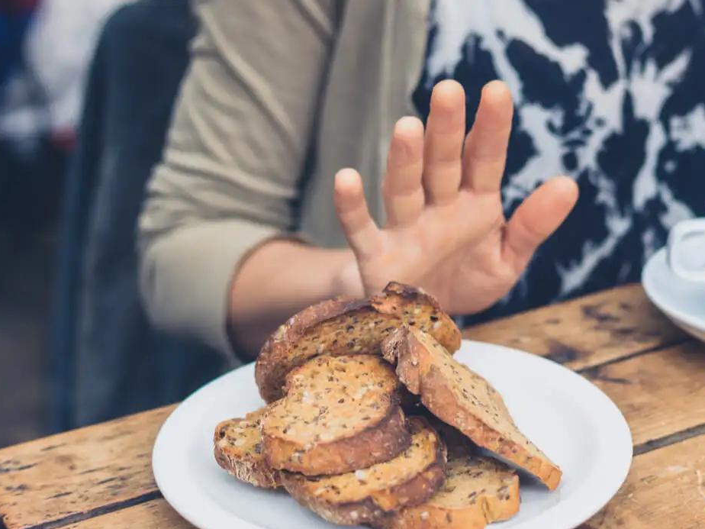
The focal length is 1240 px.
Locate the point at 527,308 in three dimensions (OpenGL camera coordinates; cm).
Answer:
(19, -5, -132)

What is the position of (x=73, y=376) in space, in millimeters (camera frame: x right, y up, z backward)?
(-384, -155, -1733)

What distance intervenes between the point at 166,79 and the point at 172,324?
455mm

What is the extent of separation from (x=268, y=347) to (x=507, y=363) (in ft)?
0.62

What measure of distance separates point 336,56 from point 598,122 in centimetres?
28

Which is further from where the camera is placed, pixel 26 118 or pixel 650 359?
pixel 26 118

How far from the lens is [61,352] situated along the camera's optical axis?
174 cm

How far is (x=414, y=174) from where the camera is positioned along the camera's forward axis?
0.85 meters

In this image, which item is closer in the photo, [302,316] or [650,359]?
[302,316]

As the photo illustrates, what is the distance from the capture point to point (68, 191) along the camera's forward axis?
1688mm

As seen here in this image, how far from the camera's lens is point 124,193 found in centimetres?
156

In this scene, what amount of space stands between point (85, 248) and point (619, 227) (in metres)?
0.73

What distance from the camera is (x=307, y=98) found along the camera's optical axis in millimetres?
1256

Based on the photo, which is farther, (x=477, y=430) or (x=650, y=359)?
(x=650, y=359)

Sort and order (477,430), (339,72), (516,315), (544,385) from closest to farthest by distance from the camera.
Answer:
(477,430), (544,385), (516,315), (339,72)

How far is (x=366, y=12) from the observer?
1206mm

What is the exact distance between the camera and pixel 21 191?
3.69 m

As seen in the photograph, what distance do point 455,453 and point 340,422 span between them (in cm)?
9

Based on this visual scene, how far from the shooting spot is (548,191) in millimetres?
893

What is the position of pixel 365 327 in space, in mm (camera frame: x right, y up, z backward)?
(8, -41, -820)

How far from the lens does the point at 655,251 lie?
133 centimetres

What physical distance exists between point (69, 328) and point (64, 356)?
0.05m

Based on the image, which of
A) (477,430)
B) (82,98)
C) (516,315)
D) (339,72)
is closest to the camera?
(477,430)
